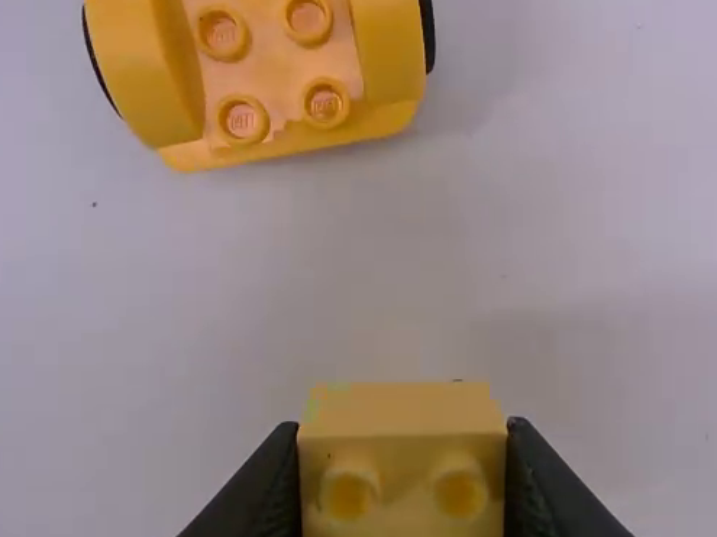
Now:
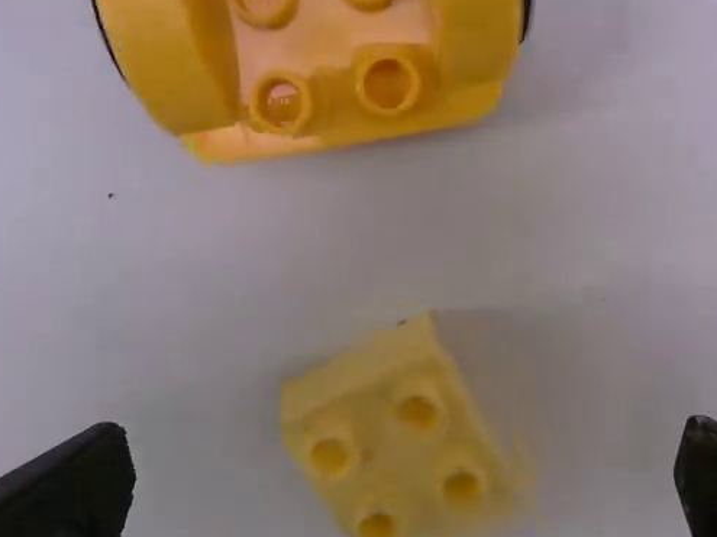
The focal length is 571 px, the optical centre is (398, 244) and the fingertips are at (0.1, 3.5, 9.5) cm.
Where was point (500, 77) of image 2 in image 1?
[413, 98]
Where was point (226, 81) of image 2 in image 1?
[195, 104]
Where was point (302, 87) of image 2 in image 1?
[256, 107]
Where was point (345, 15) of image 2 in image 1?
[290, 50]
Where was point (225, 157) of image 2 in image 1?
[192, 165]
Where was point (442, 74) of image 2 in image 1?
[367, 97]
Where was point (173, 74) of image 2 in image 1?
[152, 99]
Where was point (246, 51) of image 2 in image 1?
[211, 79]
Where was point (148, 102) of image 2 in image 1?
[134, 126]
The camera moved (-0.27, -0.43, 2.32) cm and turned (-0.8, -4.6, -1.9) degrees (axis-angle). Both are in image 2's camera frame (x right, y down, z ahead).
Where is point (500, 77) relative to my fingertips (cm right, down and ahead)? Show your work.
In image 1: (413, 98)
Lens distortion: small
With the camera's turn undone = (413, 98) rotated by (0.8, 4.6, 1.9) degrees = (464, 90)
Shift in x = 464 - 500 = -36 px
Pixels from centre = 464 - 398 = 66 px
Depth = (focal length * move right - pixels from centre * move ahead) / shift = (571 * (-0.27) - 66 * 2.32) / (-36) = (-154.17 - 153.12) / (-36) = -307.29 / (-36) = 8.5 cm
Right of the camera = (x - centre x) * depth / focal length = (500 - 398) * 8.5 / 571 = 1.5 cm
Down from the camera = (y - centre y) * depth / focal length = (77 - 244) * 8.5 / 571 = -2.5 cm
From the fingertips = (right, down, depth) - fingertips = (1.5, -2.5, 8.5) - (0.1, 3.5, 9.5) = (1.4, -6.0, -1.0) cm
Would closing now pinch that exact spot? no
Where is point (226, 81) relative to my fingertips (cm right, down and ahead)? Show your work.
In image 1: (195, 104)
Lens distortion: small
With the camera's turn undone = (195, 104) rotated by (0.8, 4.6, 1.9) degrees = (249, 93)
Shift in x = 249 - 226 = 23 px
Pixels from centre = 249 - 398 = -149 px
Depth = (focal length * move right - pixels from centre * move ahead) / shift = (571 * (-0.27) - (-149) * 2.32) / 23 = (-154.17 - (-345.68)) / 23 = 191.51 / 23 = 8.3 cm
Right of the camera = (x - centre x) * depth / focal length = (226 - 398) * 8.3 / 571 = -2.5 cm
Down from the camera = (y - centre y) * depth / focal length = (81 - 244) * 8.3 / 571 = -2.4 cm
From the fingertips = (right, down, depth) - fingertips = (-2.5, -2.4, 8.3) - (0.1, 3.5, 9.5) = (-2.6, -5.9, -1.2) cm
Would closing now pinch that exact spot? no
